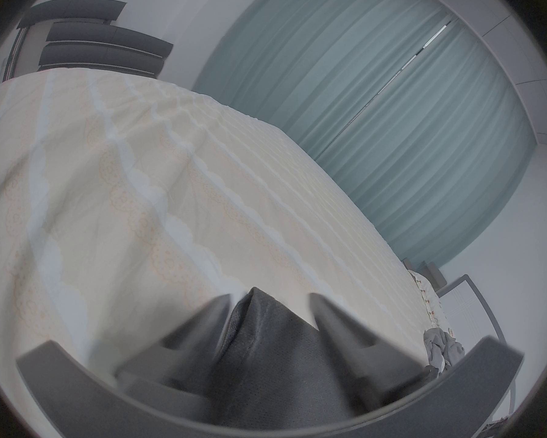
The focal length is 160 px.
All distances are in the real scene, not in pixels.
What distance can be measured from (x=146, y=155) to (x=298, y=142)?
4.368ft

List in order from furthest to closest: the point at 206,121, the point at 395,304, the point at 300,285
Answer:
the point at 395,304
the point at 206,121
the point at 300,285

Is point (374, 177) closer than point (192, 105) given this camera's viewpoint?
No

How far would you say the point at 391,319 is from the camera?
242 mm

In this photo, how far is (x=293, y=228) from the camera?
0.207 m

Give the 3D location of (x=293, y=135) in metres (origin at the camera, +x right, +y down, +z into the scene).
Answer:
(0.176, -0.713, 1.254)

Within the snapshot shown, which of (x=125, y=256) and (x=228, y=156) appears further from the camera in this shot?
(x=228, y=156)

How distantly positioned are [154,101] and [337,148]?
1.269m

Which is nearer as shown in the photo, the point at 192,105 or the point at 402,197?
the point at 192,105

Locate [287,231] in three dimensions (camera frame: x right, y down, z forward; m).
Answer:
(0.018, 0.015, 0.194)

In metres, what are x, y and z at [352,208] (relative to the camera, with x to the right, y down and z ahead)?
(0.403, -0.055, 0.758)

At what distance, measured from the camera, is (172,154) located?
0.140 m

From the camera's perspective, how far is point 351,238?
377 millimetres

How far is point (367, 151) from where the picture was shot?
1.080 m

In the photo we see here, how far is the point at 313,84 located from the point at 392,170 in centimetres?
95.3

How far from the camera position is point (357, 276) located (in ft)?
0.833

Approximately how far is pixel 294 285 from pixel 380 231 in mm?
1442

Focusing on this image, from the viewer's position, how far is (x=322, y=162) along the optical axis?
1238 mm

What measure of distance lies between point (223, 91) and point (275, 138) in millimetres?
1343

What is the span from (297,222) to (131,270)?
20.1 centimetres

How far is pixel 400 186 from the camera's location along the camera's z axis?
1065 mm

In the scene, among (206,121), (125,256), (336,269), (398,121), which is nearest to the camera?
(125,256)

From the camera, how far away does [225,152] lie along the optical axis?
0.224 meters
